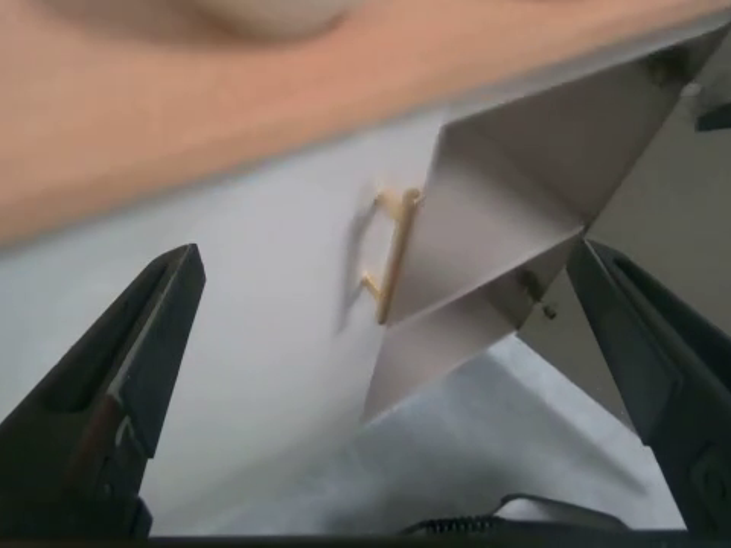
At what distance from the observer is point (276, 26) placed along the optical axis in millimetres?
234

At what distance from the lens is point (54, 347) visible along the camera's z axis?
0.258 metres

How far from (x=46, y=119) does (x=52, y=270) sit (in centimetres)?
6.7

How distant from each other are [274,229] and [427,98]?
11.3cm

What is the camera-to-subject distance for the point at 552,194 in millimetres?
781

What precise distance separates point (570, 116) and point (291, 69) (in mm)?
574

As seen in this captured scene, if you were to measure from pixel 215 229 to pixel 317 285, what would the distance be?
12.4cm

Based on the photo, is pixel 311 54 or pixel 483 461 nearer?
pixel 311 54

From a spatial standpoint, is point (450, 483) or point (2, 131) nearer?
point (2, 131)

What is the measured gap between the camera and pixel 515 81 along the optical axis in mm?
300

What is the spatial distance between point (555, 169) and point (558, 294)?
219mm

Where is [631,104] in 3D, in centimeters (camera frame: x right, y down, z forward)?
(32.6, -20.9, 61.7)

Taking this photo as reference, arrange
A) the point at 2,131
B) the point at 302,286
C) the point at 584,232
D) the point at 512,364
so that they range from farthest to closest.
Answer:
the point at 512,364 > the point at 584,232 > the point at 302,286 > the point at 2,131

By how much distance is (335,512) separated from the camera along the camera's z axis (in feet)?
2.775

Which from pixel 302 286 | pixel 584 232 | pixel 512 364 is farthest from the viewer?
pixel 512 364

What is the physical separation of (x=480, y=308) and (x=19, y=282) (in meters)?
0.891

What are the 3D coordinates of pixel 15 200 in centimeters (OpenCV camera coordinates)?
(-12.5, -2.6, 17.2)

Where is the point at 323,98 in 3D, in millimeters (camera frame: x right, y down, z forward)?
(-19, -80, 226)

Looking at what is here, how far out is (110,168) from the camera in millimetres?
185

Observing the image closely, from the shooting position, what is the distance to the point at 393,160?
0.310 m

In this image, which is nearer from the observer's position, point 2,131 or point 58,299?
point 2,131

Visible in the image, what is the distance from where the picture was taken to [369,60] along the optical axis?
24.7 centimetres

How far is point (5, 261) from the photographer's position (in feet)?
0.657
